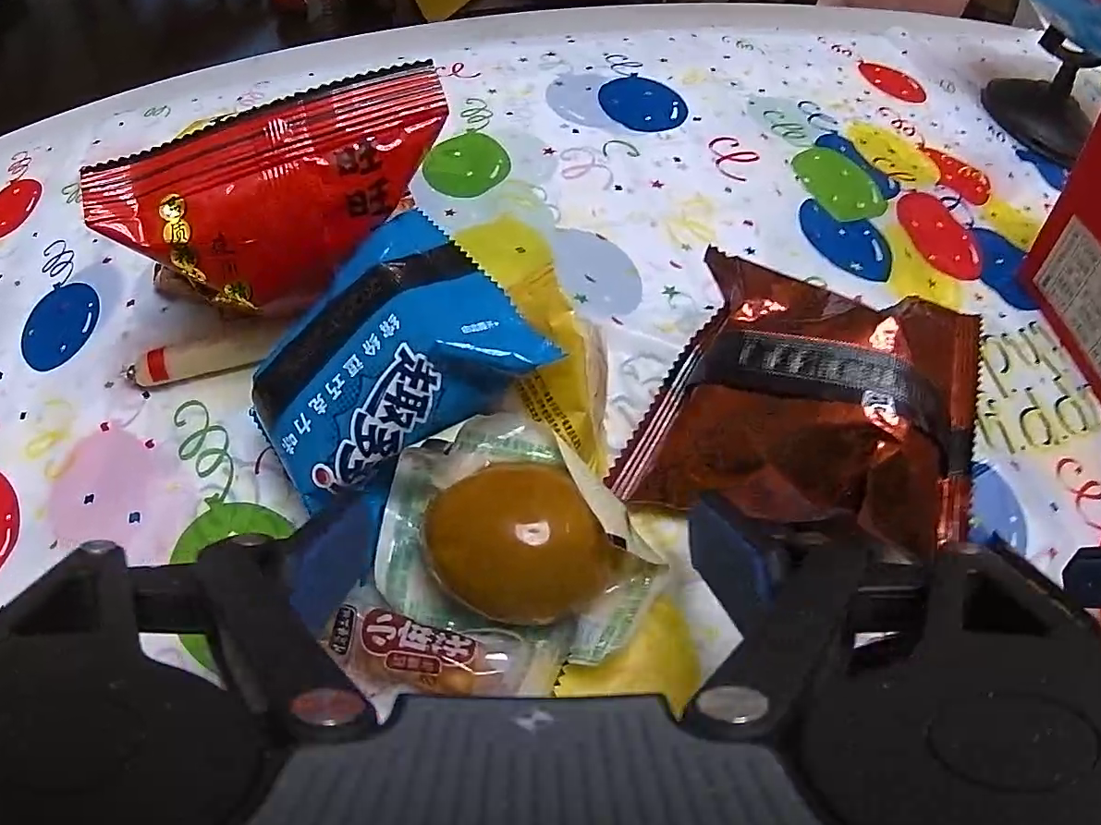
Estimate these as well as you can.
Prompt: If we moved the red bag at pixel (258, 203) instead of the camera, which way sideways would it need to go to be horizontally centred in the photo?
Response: right

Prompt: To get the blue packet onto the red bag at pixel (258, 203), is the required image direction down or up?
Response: up

